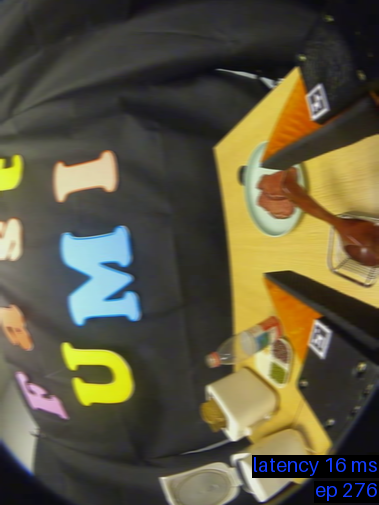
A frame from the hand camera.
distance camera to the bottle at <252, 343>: 38.1 centimeters
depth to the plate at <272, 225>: 42.9 centimeters
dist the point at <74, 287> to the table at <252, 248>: 69.6 centimeters
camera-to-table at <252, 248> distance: 54.0 centimeters
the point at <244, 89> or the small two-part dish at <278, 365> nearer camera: the small two-part dish at <278, 365>
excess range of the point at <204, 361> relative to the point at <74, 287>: 14.3 centimeters
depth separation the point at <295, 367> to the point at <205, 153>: 34.3 centimeters
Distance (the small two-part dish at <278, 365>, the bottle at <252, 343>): 17.7 centimeters
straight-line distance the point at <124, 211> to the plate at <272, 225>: 54.2 centimeters
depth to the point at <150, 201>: 71.2 centimeters
